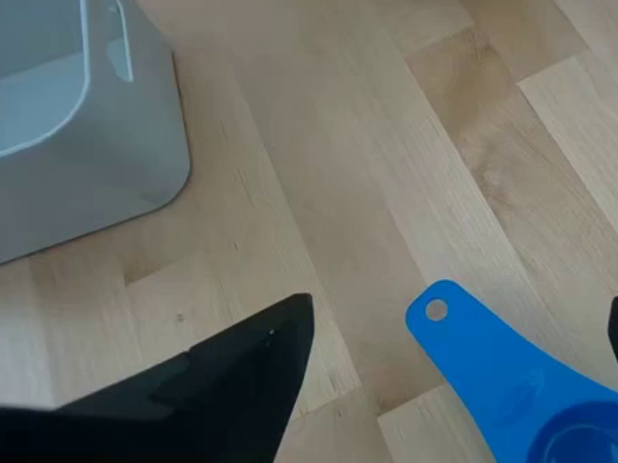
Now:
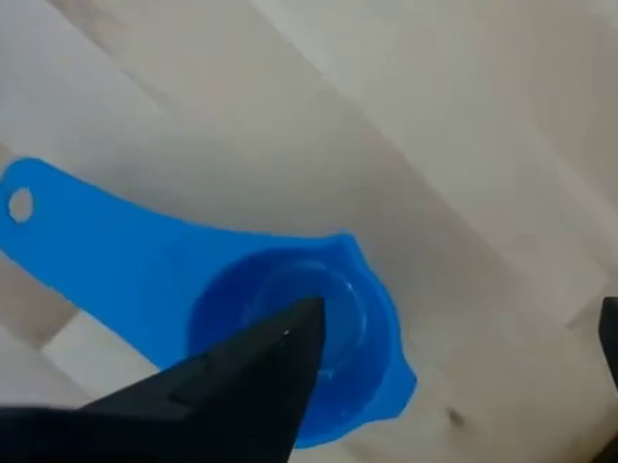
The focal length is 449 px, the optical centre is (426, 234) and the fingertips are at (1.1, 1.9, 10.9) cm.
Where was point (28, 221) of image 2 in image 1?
[439, 321]
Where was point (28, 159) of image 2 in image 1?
[448, 281]
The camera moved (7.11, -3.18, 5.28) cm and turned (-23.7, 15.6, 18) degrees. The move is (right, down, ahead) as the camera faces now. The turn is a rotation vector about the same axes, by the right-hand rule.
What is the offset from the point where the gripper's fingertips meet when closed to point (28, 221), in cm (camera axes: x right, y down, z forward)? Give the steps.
In image 1: (439, 321)
Lens distortion: small
Corrected for the turn = (439, 321) rotated by (23.7, -15.6, -18) degrees = (312, 146)
Disparity in x = 312 - 28 = 284 px
Pixels from centre = 312 - 426 = -114 px
Depth = (focal length * move right - pixels from centre * move ahead) / disparity = (449 * 7.11 - (-114) * 5.28) / 284 = (3192.39 - (-601.92)) / 284 = 3794.31 / 284 = 13.4 cm
Right of the camera: about -12.1 cm
Down from the camera: about -0.4 cm
Offset = (right, down, depth) - fingertips = (-12.1, -0.4, 13.4) - (1.1, 1.9, 10.9) = (-13.2, -2.3, 2.5) cm
Between the fingers? no
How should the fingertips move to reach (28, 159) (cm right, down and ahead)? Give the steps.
In image 1: (448, 281)
Lens distortion: small
Corrected for the turn = (448, 281) rotated by (23.7, -15.6, -18) degrees = (306, 102)
Disparity in x = 306 - 28 = 278 px
Pixels from centre = 306 - 426 = -120 px
Depth = (focal length * move right - pixels from centre * move ahead) / disparity = (449 * 7.11 - (-120) * 5.28) / 278 = (3192.39 - (-633.6)) / 278 = 3825.99 / 278 = 13.8 cm
Right of the camera: about -12.5 cm
Down from the camera: about -2.3 cm
Offset = (right, down, depth) - fingertips = (-12.5, -2.3, 13.8) - (1.1, 1.9, 10.9) = (-13.6, -4.2, 2.9) cm
Between the fingers? no
